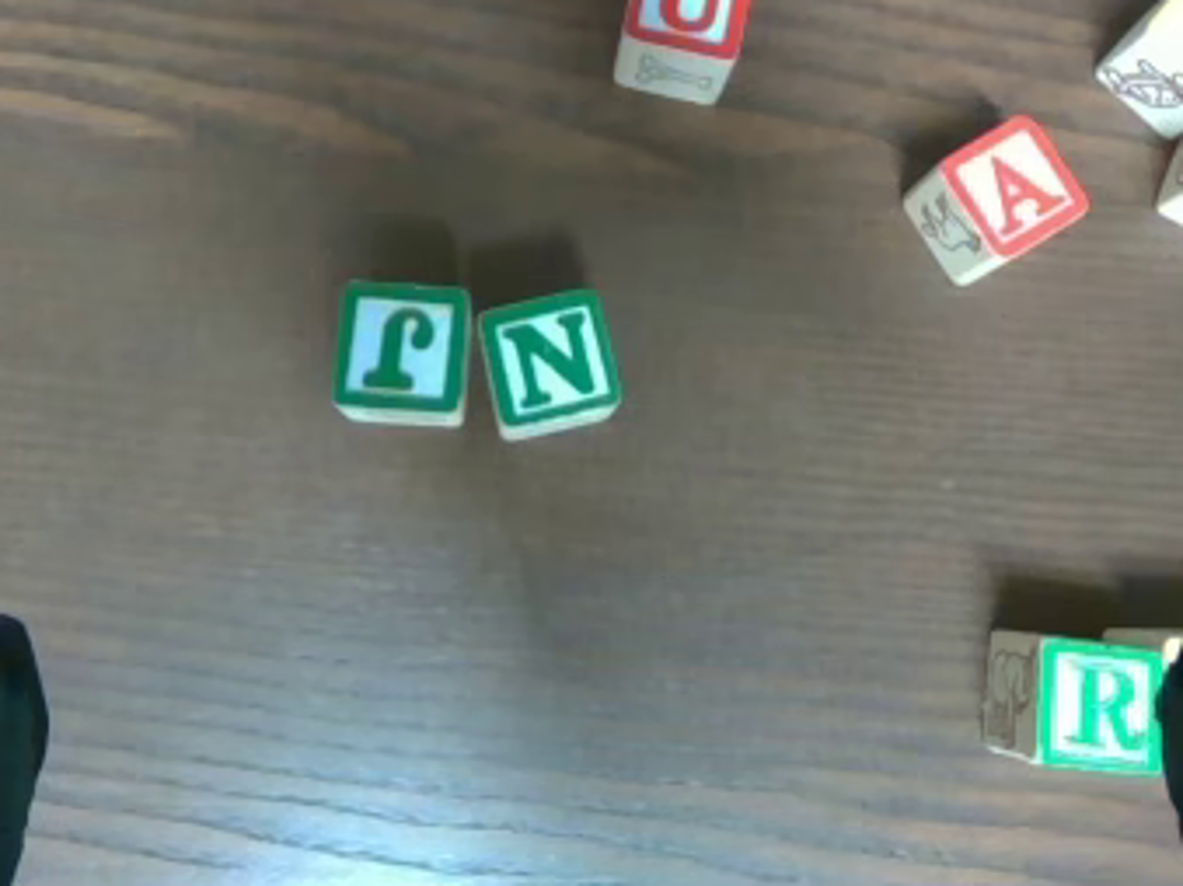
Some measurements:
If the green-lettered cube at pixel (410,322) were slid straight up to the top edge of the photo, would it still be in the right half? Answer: No
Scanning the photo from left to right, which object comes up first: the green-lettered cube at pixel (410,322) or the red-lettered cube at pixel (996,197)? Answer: The green-lettered cube
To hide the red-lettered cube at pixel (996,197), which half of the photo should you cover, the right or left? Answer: Right
